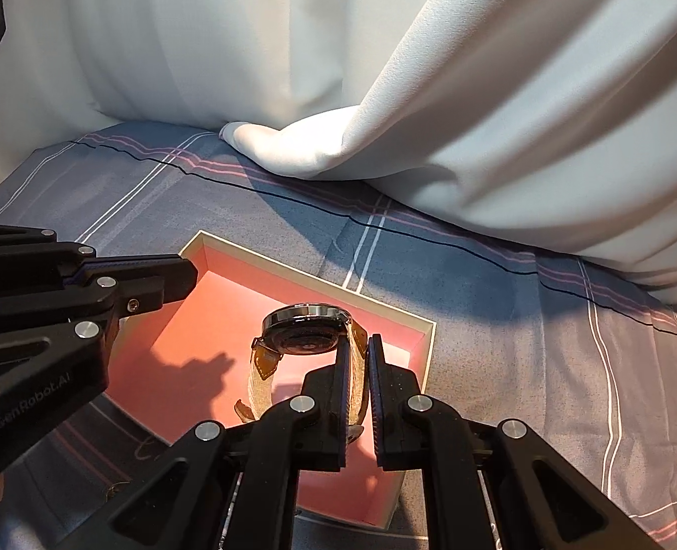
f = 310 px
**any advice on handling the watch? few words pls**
Grip the strap gently, avoid scratching the face

**Pixel [337, 97] closer than pixel [329, 296]? True or false?**
false

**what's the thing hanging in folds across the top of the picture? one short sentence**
It's a pale, draped piece of fabric that looks like a curtain.

**Distance, the watch seen at [307, 328] to pixel [390, 134] (centimetres)? A rough figure will do. Use a full sentence.**
The vector from the watch seen at [307, 328] to pixel [390, 134] has a length of 17cm.

**Camera distance of the watch seen at [307, 328] (centimetres)? A rough figure will do. Use a full sentence.**
The watch seen at [307, 328] lies at roughly 13cm from the camera.

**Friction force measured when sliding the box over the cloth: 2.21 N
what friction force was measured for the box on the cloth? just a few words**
2.21 N

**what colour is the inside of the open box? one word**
Pink

**What's the distance from my viewpoint to pixel [515, 408] (centimetres)? A rough figure will do. Tell me briefly.**
Looking through the camera, pixel [515, 408] is about 21cm away.

